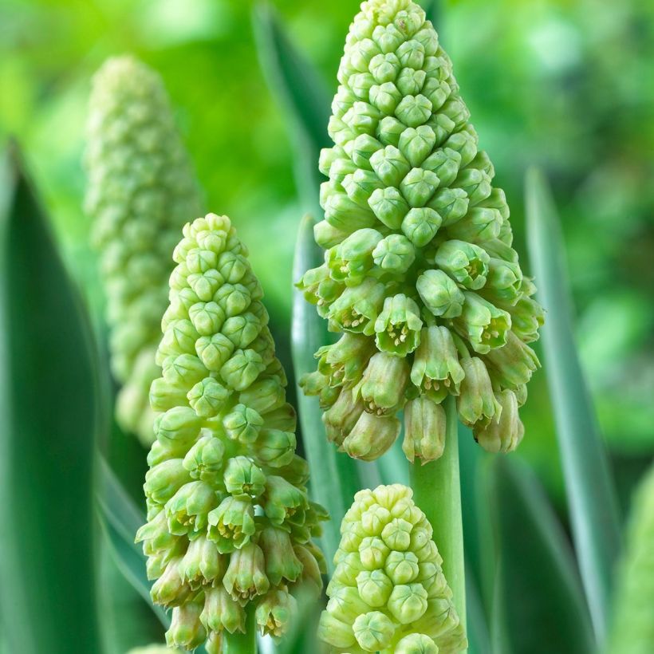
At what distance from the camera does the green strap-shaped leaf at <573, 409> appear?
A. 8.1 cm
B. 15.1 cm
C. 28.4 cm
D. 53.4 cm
C
